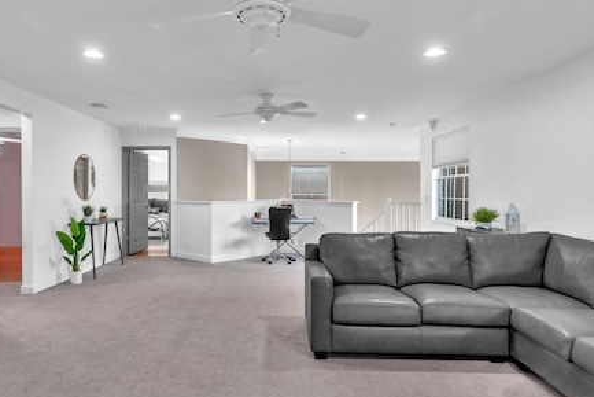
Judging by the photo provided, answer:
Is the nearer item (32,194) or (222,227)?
(32,194)

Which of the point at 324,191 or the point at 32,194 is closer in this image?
the point at 32,194

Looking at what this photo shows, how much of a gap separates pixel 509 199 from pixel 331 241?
2.42m

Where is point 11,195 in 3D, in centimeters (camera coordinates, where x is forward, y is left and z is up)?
(559, 418, 4)

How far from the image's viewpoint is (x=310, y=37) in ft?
10.5

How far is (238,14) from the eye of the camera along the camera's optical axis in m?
2.29

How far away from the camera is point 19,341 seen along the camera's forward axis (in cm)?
305

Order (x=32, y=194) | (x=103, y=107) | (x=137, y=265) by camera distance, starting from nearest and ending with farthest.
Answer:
1. (x=32, y=194)
2. (x=103, y=107)
3. (x=137, y=265)

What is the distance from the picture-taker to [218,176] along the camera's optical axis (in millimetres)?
8306

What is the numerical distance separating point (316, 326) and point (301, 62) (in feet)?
7.81

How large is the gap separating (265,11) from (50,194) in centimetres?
420

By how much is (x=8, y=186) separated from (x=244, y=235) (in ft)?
12.6

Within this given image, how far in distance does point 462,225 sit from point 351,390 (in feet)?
12.3

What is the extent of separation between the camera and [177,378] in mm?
2510

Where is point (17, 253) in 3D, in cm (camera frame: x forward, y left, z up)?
(581, 429, -84)

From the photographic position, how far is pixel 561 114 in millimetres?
3961

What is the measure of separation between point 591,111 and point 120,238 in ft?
21.3

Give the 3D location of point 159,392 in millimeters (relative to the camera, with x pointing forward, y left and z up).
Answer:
(2320, 833, -1171)

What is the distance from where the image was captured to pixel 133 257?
7336mm

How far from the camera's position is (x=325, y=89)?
4838mm

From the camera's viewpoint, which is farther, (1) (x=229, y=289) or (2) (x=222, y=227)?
(2) (x=222, y=227)

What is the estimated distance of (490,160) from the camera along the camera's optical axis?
5.10 meters

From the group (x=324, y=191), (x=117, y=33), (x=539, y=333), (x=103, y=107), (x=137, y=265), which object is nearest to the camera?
(x=539, y=333)
